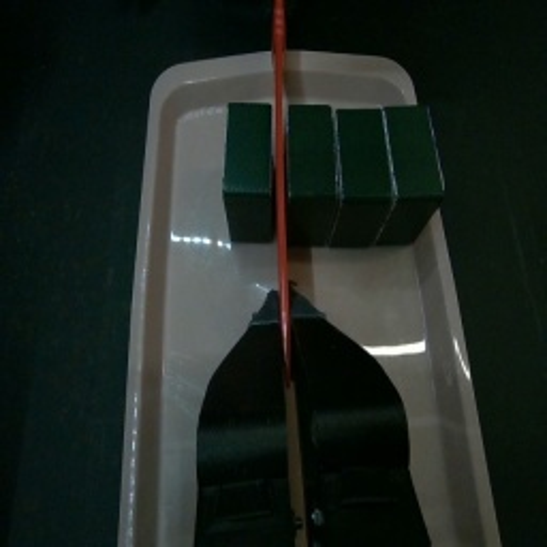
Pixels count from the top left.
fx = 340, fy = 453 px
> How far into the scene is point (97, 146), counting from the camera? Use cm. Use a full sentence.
Point (97, 146) lies at roughly 18.6 cm from the camera.
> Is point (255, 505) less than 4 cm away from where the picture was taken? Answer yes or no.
No
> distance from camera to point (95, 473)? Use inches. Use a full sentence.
The depth of point (95, 473) is 6.0 in.
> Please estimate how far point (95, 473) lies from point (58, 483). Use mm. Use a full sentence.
distance from point (95, 473) to point (58, 483) is roughly 16 mm
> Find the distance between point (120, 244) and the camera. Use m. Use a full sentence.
The estimated depth of point (120, 244) from the camera is 0.175 m.
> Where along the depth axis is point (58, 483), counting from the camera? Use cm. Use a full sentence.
Point (58, 483) is at a depth of 15.0 cm.
